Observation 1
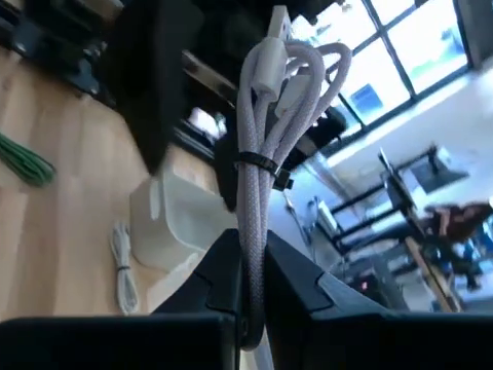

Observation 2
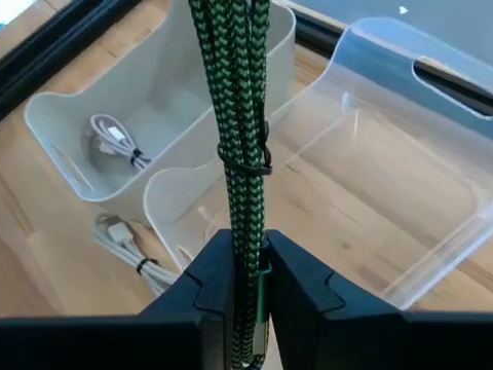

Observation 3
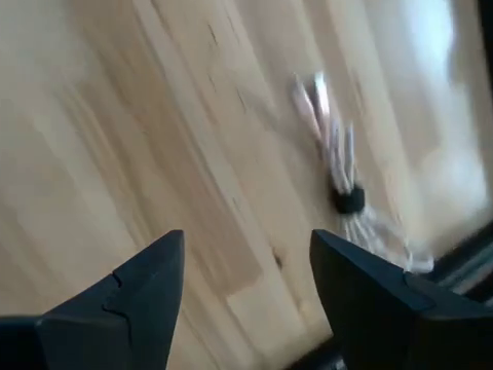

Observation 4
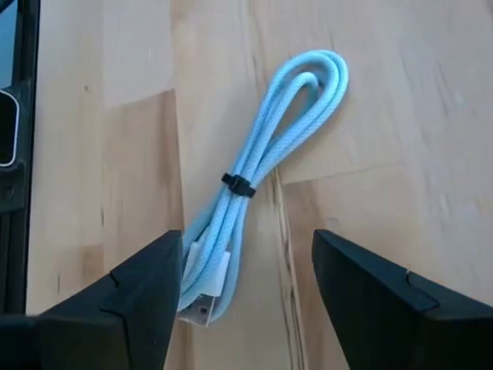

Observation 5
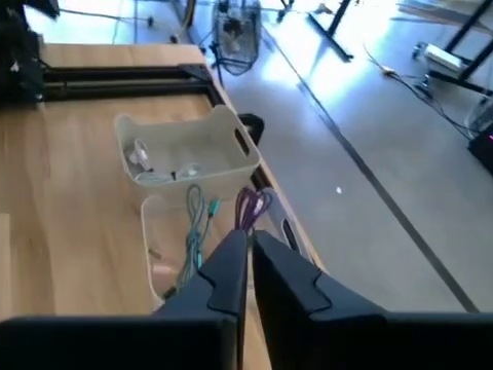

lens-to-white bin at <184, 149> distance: 1.8 ft
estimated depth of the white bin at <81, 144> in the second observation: 1.0 ft
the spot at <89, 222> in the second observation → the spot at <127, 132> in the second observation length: 0.3 ft
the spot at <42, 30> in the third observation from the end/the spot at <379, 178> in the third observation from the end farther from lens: The spot at <379, 178> in the third observation from the end
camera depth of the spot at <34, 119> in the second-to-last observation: 0.6 ft
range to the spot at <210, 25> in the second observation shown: 0.2 ft
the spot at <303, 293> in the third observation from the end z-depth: 0.9 ft
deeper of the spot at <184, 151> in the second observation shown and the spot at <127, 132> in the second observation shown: The spot at <127, 132> in the second observation shown
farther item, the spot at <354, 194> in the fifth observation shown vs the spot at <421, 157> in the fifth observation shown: The spot at <421, 157> in the fifth observation shown
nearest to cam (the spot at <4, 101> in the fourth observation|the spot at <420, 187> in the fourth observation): The spot at <420, 187> in the fourth observation
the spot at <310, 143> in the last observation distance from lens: 6.9 ft
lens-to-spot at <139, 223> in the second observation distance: 0.9 ft
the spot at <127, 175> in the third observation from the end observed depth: 0.6 ft
